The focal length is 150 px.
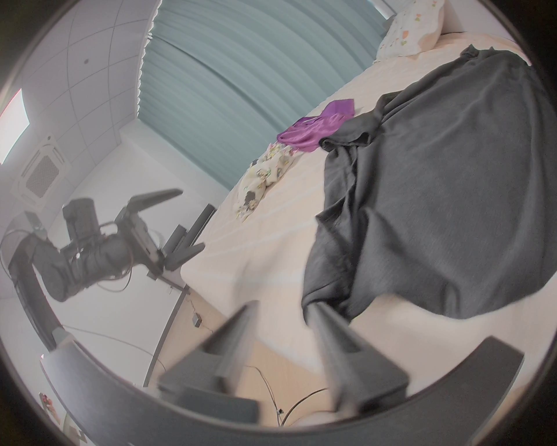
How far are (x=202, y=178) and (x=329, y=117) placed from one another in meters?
2.866

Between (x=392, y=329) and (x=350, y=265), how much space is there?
2.01 inches

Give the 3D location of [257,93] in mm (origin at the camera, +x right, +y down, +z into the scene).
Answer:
(-218, -1412, 1310)

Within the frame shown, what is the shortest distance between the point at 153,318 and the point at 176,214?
1.947 metres

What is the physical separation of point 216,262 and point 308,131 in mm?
447

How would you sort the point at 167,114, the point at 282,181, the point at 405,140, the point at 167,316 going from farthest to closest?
the point at 167,316, the point at 167,114, the point at 282,181, the point at 405,140

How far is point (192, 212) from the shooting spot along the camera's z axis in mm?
2690

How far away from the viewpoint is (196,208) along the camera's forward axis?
2745 mm

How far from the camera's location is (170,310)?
2.097 metres

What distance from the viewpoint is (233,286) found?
24.9cm

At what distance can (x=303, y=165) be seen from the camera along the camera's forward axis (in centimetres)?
35.1

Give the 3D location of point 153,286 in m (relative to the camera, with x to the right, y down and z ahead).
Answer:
(-2.149, 1.085, 2.021)

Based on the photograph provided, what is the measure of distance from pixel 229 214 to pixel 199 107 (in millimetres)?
1975

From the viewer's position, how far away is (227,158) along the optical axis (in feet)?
7.360

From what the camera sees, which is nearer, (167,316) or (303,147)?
(303,147)

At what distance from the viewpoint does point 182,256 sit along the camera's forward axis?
0.209 meters

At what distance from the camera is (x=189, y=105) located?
1592mm

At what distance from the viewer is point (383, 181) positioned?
13.1 centimetres

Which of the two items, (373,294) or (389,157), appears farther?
(389,157)

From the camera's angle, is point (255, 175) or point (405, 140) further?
point (255, 175)

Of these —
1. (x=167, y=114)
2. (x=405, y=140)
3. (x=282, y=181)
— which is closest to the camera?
(x=405, y=140)

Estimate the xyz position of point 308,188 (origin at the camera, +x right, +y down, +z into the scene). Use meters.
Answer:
(0.054, -0.063, 0.261)

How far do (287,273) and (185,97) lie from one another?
2573 mm
